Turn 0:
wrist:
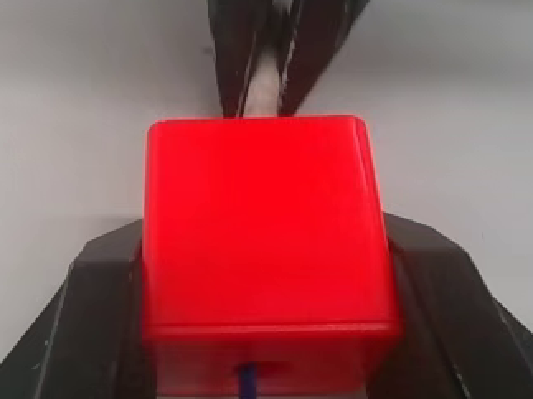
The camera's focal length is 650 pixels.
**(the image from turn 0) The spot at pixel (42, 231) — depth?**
3.9 in

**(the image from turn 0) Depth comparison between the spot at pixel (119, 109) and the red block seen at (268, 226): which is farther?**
the spot at pixel (119, 109)

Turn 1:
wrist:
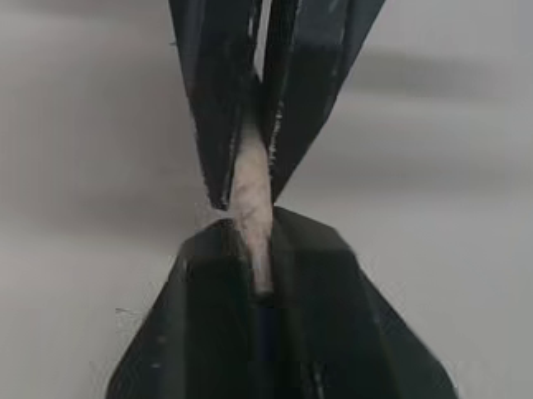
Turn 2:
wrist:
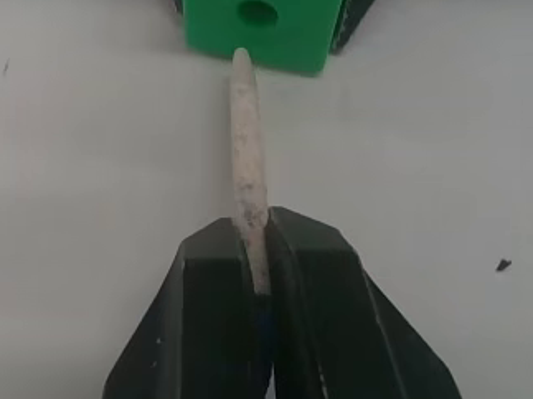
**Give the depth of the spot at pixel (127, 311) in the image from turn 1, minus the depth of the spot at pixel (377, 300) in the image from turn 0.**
1.2 in

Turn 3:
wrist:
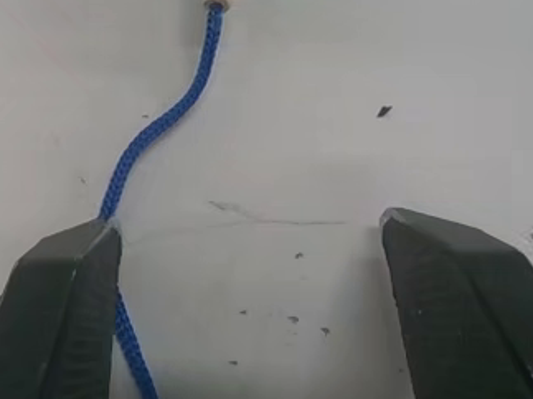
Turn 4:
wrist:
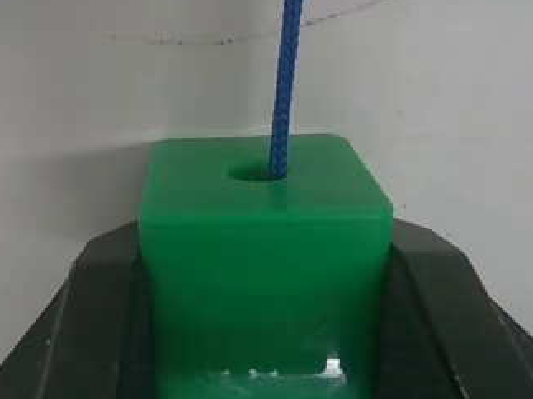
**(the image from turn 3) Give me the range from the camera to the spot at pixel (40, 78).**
4.3 in

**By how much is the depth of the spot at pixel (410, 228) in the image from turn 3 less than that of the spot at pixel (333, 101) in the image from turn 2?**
1.5 in

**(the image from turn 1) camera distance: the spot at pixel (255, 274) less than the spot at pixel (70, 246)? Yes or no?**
yes

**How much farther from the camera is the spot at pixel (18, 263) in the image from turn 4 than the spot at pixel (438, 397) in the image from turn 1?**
1.6 in

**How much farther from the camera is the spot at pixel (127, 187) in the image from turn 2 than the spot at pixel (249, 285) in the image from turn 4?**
1.5 in

